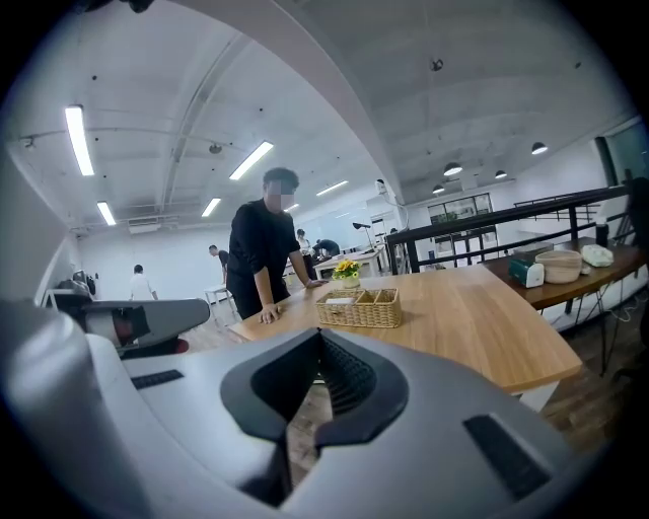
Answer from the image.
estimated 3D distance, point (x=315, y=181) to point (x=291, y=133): 8ft.
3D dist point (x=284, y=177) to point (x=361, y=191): 17ft.
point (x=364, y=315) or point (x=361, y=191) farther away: Point (x=361, y=191).
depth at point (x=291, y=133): 9ft.
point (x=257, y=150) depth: 7ft.
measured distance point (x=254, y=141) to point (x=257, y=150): 4ft.
